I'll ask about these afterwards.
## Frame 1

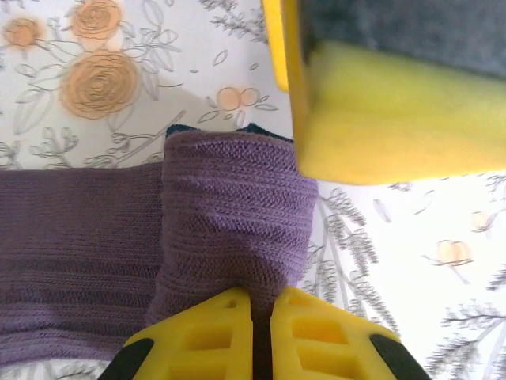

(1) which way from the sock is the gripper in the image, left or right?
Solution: Right
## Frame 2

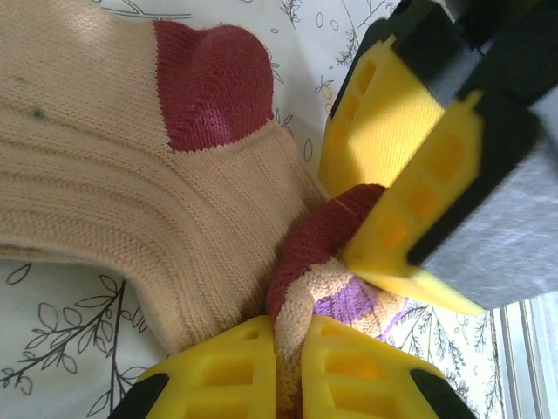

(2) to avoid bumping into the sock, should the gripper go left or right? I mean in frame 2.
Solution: Right
